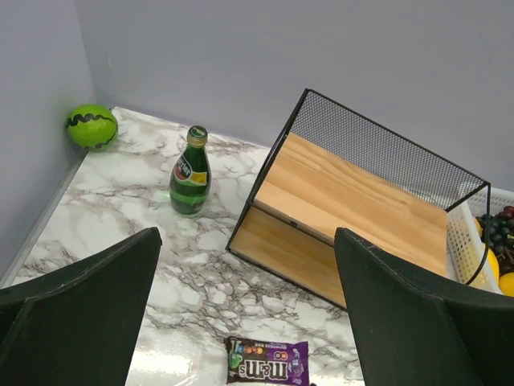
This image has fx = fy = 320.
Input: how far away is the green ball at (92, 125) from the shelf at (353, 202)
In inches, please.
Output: 17.6
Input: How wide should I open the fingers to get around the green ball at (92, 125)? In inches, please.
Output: 3.3
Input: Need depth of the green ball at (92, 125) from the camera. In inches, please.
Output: 21.0
